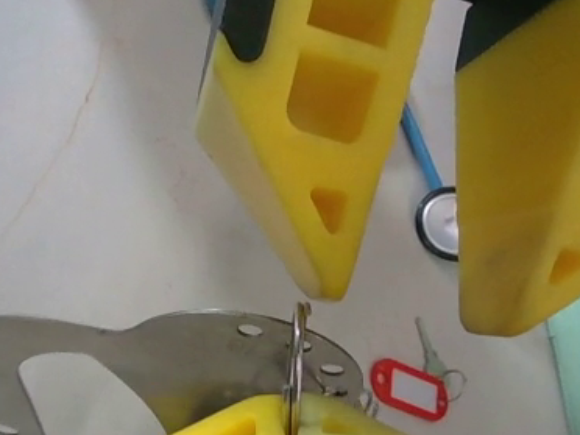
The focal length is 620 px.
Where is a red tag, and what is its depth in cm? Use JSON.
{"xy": [404, 389], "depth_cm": 29.9}
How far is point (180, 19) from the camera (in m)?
0.32
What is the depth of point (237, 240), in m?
0.28
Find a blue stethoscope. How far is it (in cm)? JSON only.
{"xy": [435, 219], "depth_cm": 35.9}
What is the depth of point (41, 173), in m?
0.23
